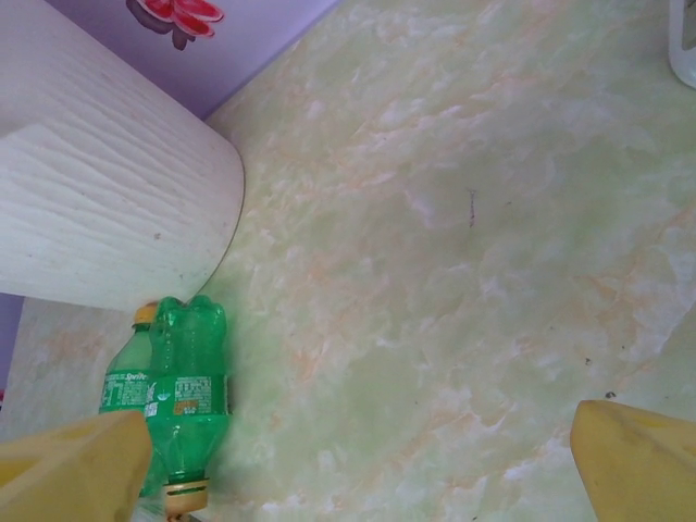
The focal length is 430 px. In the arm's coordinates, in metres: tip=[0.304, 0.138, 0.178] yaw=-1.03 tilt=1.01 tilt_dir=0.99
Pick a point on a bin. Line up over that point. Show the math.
Bin: at (98, 196)
Spot straight below the gripper: (546, 439)
Offset right in the picture ~ -0.248 m
Offset up in the picture ~ 0.175 m
Picture right, in the arm's axes = (cos(yaw), sin(yaw)) = (cos(-1.03), sin(-1.03)) = (0.515, -0.857)
Picture up, in the arm's axes = (-sin(yaw), cos(yaw)) = (0.857, 0.515)
Move = offset right * picture right + offset up * picture up = -0.248 * (0.515, -0.857) + 0.175 * (0.857, 0.515) = (0.022, 0.303) m
Goal = tip + move = (0.304, 0.138) + (0.022, 0.303) = (0.326, 0.441) m
Length of the move = sqrt(0.022**2 + 0.303**2) = 0.304 m
Lined up already (within 0.02 m)? 0.304 >= 0.02, so no
